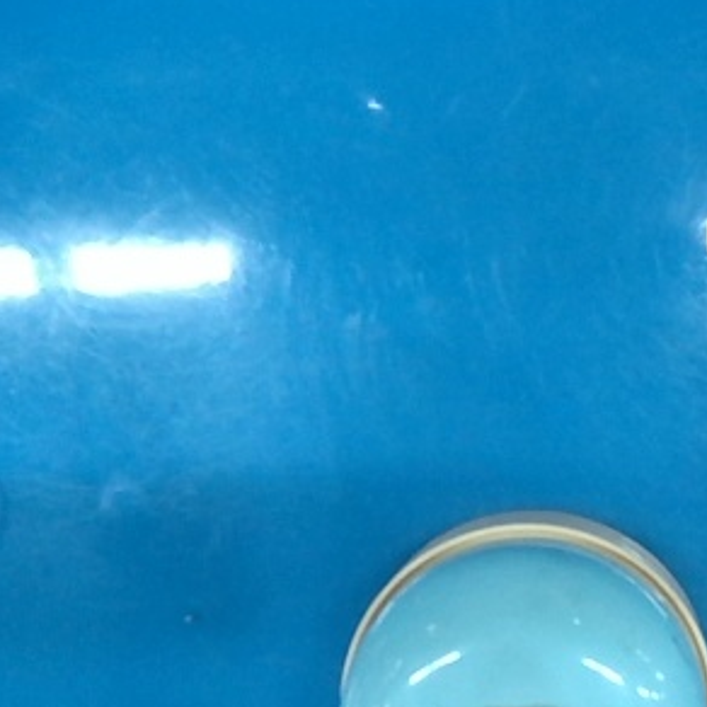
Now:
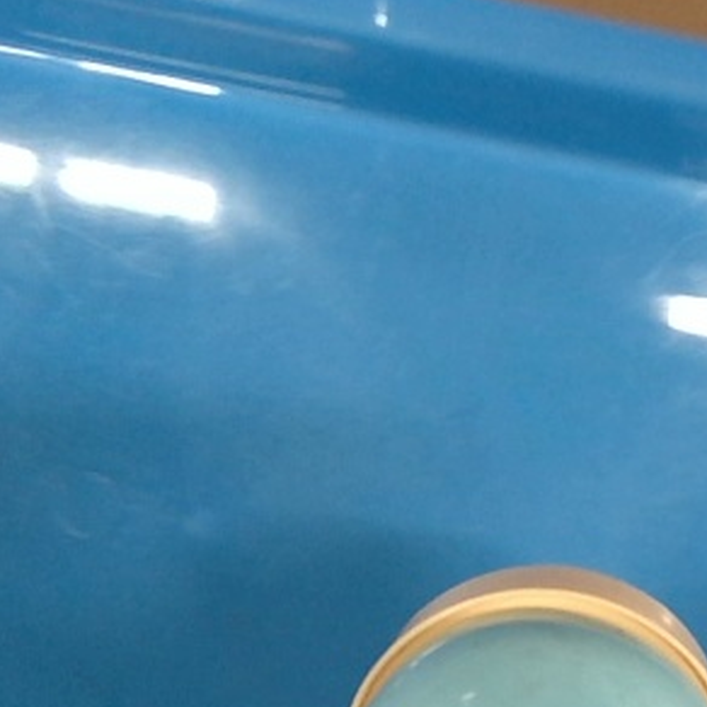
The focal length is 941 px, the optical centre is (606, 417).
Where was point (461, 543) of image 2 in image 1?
[471, 445]
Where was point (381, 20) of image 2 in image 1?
out of view
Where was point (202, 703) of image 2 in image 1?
out of view
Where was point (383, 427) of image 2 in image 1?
[328, 309]
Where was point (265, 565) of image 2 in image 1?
[215, 535]
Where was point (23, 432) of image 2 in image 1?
out of view
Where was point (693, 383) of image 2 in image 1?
out of view
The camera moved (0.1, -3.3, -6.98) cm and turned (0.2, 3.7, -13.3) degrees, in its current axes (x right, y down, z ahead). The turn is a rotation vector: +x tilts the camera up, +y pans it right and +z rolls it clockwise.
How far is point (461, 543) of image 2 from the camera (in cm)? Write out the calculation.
In image 1: (471, 445)
Lens distortion: small
Corrected for the turn = (471, 445) rotated by (-0.2, -3.7, 13.3) degrees = (406, 409)
Disparity in y = 409 − 543 = -134 px
Pixels from centre = 409 − 417 = -8 px
Depth = (focal length × move down − pixels from centre × move ahead) ÷ disparity = (941 × (-3.3) − (-8) × (-6.98)) ÷ (-134) = (-3105.3 − 55.84) ÷ (-134) = -3161.14 ÷ (-134) = 23.6 cm
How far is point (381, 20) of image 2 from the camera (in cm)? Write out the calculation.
In image 1: out of view, so can't triangulate
Estimated depth ≈ 20.0 cm
